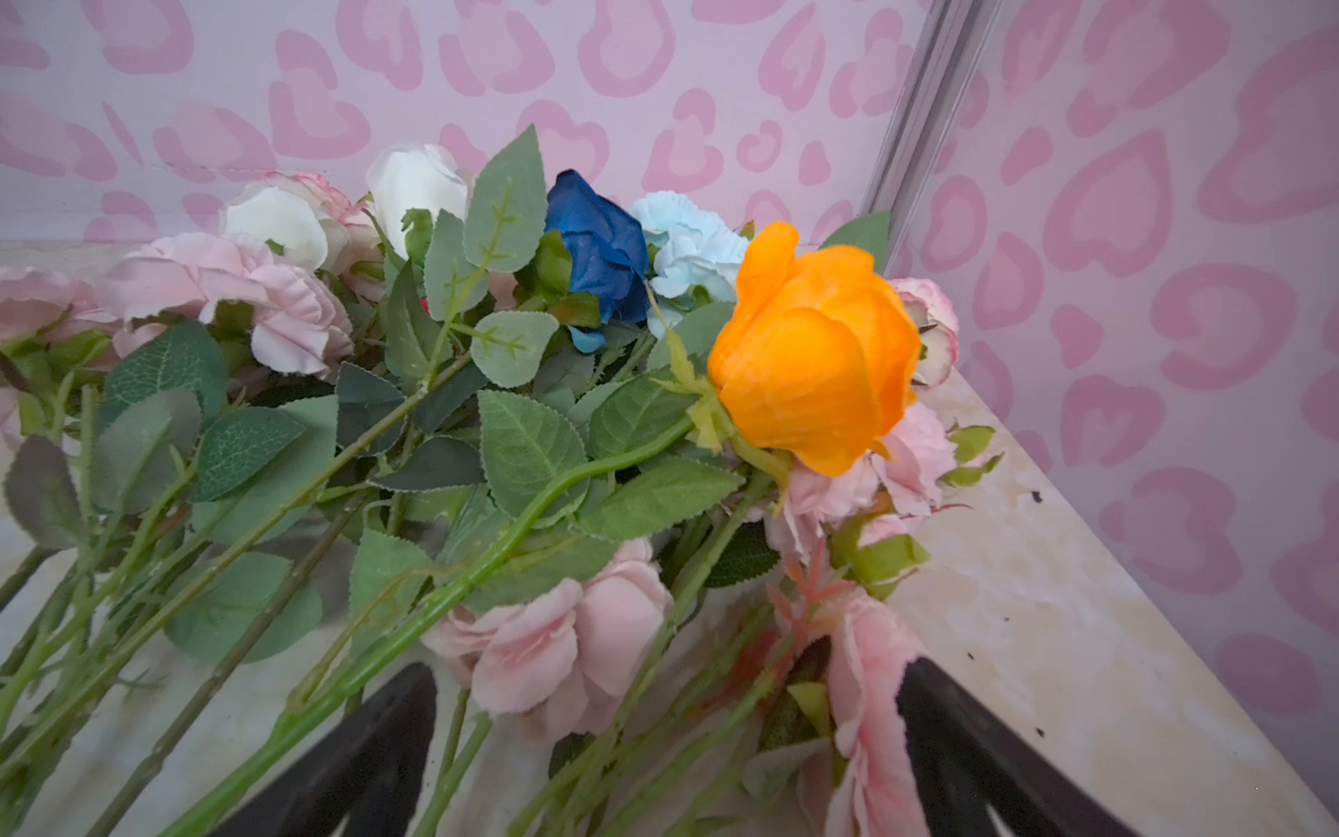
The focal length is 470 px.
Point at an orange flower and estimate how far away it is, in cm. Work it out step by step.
Location: (816, 356)
Edge pixels: (787, 449), (856, 248)
Span in the image = √((856 - 787)² + (449 - 248)²) = 213 px
Real span ≈ 5.6 cm
Depth = focal length · real span / span in the image = 470 · 5.6 / 213 = 12.4 cm
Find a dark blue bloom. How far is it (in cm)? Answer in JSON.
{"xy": [602, 234], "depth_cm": 19.3}
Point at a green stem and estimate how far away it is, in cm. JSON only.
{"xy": [374, 660], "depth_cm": 13.4}
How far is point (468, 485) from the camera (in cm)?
15.7
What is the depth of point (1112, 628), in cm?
20.3
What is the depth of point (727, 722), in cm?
13.7
